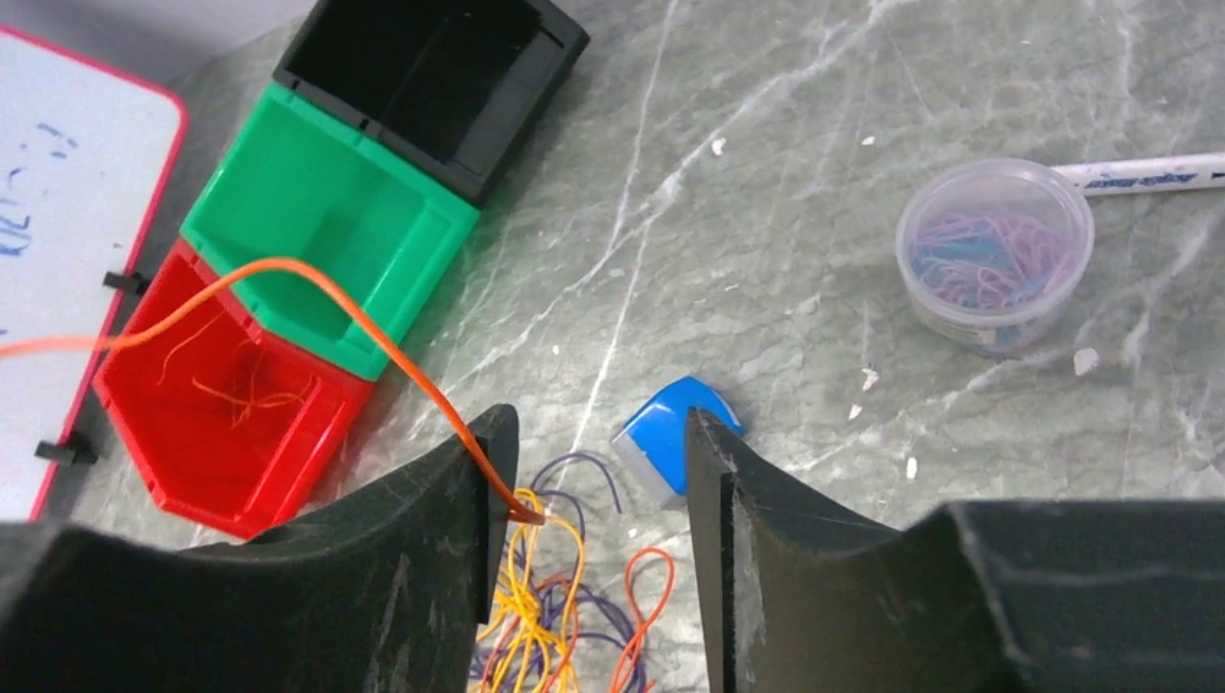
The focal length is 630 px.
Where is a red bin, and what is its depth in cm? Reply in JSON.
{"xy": [231, 410], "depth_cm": 46.3}
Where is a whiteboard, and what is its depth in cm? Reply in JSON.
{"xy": [91, 123], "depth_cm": 52.8}
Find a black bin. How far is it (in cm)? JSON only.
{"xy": [439, 72], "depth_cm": 46.2}
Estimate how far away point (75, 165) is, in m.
0.53
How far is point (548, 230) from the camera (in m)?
0.38
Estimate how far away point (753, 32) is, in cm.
34.4
